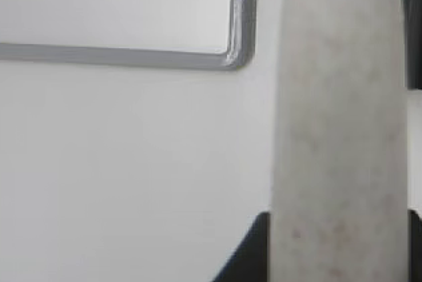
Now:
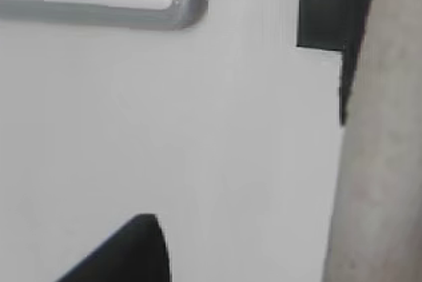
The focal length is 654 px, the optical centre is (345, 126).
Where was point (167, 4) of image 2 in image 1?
[225, 49]
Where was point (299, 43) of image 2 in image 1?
hidden
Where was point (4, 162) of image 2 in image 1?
[89, 179]
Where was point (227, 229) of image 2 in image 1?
hidden
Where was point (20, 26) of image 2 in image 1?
[112, 70]
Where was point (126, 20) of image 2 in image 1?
[193, 63]
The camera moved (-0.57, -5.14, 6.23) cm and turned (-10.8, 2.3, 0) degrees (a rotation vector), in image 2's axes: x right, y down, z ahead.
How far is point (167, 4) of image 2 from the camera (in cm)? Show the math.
Match in image 1: (225, 49)
Lens distortion: small
With the camera's turn undone = (225, 49) rotated by (10.8, -2.3, 0) degrees = (192, -82)
Shift in y = -82 - 4 = -86 px
Pixels from centre = -82 - 126 = -208 px
Depth = (focal length * move down - pixels from centre * move ahead) / shift = (654 * (-5.14) - (-208) * 6.23) / (-86) = (-3361.56 - (-1295.84)) / (-86) = -2065.72 / (-86) = 24.0 cm
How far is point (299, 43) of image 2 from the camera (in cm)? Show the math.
Match in image 1: hidden, so can't triangulate
Depth by eye: about 24.3 cm
